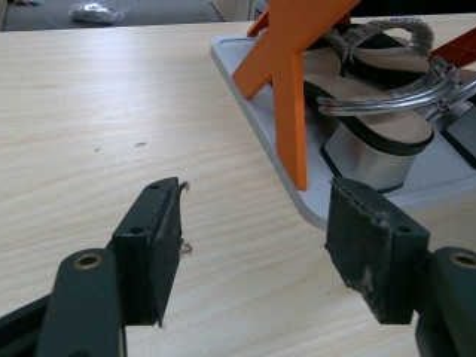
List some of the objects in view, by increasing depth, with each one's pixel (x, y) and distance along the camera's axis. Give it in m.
orange plastic rack: [292, 27], 0.198 m
silver high-heeled sandal: [377, 143], 0.202 m

